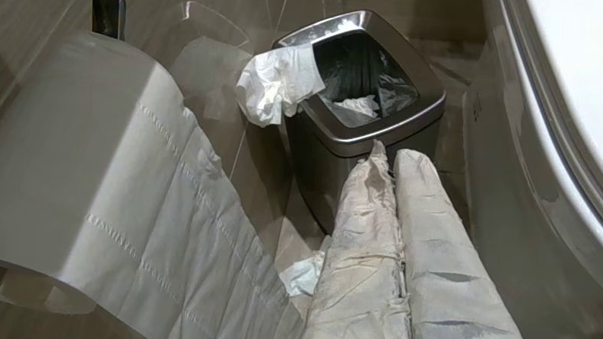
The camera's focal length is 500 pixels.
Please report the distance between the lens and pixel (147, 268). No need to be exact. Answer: 8 in
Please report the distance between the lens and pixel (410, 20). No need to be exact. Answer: 41 in
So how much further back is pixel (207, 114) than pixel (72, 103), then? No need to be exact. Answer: 12 in
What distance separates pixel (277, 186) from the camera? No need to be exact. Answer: 31 in
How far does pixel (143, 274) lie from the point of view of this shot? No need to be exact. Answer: 8 in
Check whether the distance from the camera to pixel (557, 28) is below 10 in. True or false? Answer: False
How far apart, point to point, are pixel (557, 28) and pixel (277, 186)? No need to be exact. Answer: 19 in
